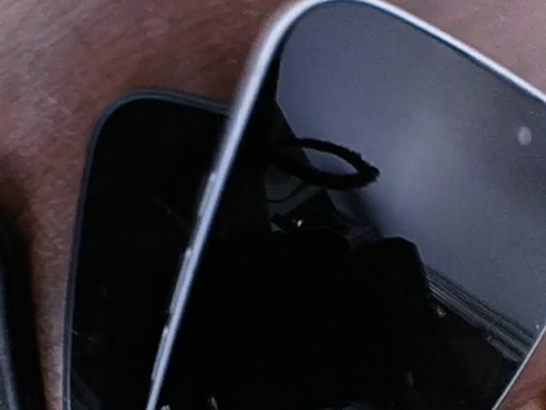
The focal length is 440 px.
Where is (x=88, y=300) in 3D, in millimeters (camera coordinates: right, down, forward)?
(-40, 20, 87)

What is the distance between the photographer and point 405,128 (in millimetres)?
76

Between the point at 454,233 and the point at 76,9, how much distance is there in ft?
0.283

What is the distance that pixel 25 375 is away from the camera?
0.091 metres

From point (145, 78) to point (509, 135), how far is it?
0.070 meters

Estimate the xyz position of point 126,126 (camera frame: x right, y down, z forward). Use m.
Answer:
(-0.027, -0.015, 0.078)

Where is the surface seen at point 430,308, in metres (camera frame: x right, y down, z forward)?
(0.032, 0.021, 0.083)

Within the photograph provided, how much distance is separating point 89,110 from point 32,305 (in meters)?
0.049

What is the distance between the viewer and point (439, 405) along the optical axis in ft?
0.292

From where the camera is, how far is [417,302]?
0.083 meters

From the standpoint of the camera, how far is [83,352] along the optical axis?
0.090 m

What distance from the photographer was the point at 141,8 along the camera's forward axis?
75 millimetres

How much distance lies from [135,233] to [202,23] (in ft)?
0.136

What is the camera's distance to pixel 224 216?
0.257 ft

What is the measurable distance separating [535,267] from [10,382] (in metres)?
0.123

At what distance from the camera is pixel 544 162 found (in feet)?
0.252

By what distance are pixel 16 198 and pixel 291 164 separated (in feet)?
0.198

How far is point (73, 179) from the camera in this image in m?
0.083
